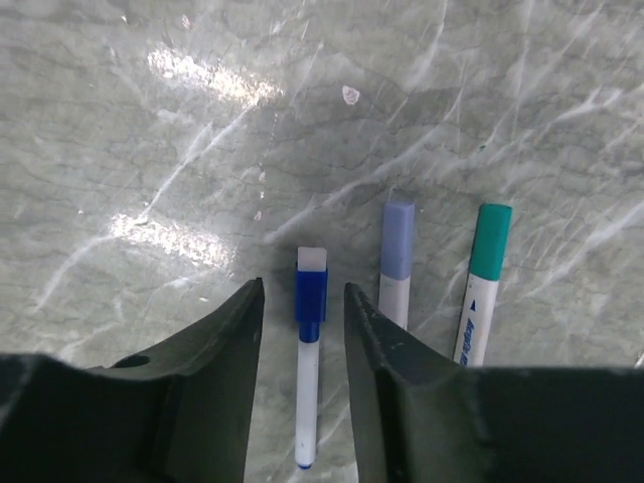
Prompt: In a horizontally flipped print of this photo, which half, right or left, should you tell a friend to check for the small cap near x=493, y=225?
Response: left

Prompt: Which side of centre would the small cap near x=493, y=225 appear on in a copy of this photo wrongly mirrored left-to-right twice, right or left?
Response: right

